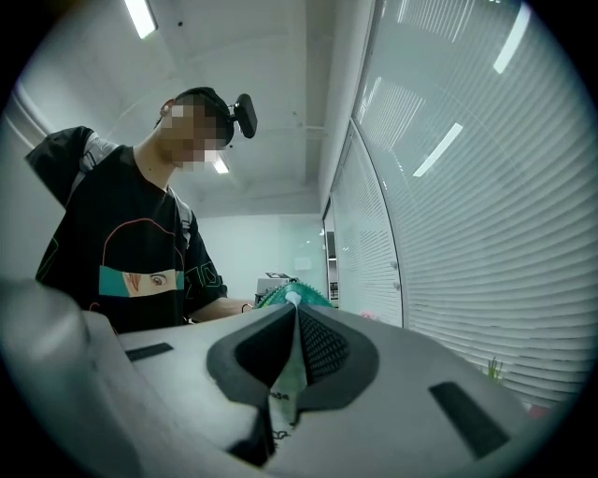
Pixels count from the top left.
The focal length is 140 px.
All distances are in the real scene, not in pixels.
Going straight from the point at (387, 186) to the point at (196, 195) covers 403 centimeters.
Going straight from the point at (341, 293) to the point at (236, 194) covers 296 centimeters.
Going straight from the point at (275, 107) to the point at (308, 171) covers 138 centimeters.
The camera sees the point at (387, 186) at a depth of 65 centimeters.
